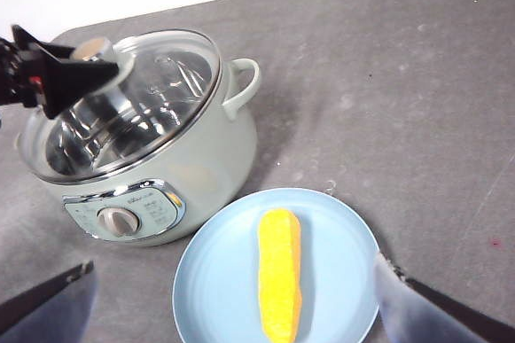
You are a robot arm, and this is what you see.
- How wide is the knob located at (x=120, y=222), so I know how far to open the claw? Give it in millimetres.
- 40 mm
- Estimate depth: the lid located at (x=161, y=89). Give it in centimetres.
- 53.0 cm
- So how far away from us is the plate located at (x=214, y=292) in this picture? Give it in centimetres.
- 40.5 cm
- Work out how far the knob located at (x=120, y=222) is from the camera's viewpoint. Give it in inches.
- 15.4 in
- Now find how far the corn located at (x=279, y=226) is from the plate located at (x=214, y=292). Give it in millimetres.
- 96 mm
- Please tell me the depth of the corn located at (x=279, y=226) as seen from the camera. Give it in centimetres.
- 38.3 cm
